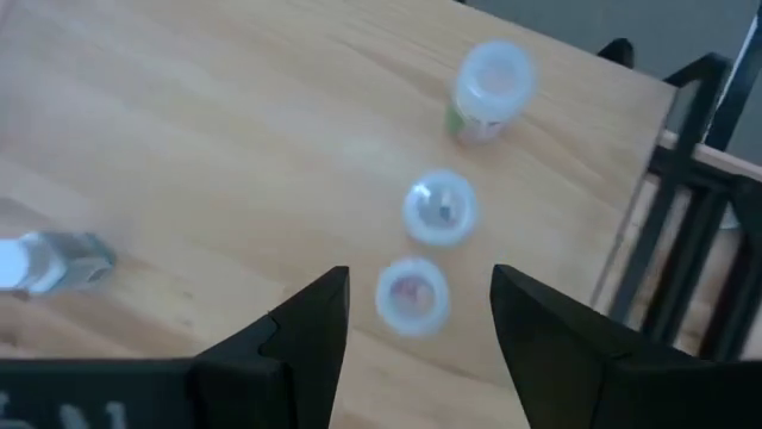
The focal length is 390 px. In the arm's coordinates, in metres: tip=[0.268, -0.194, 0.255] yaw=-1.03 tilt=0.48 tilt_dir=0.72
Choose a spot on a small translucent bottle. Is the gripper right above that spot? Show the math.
Small translucent bottle: at (493, 89)
Where the gripper would land: (421, 271)
Offset right in the image ≈ 0.032 m
Offset up in the image ≈ 0.080 m
Image right, in the arm's axes = (cos(yaw), sin(yaw)) = (cos(-1.03), sin(-1.03)) = (0.515, -0.857)
Image up, in the arm's axes = (-sin(yaw), cos(yaw)) = (0.857, 0.515)
Move = offset right × image right + offset up × image up = 0.032 × (0.515, -0.857) + 0.080 × (0.857, 0.515) = (0.085, 0.014) m
New position = tip + move = (0.268, -0.194) + (0.085, 0.014) = (0.353, -0.180) m
Length of the move = √(0.085² + 0.014²) = 0.086 m
Lined up (within 0.02 m)? 0.086 ≥ 0.02, so no
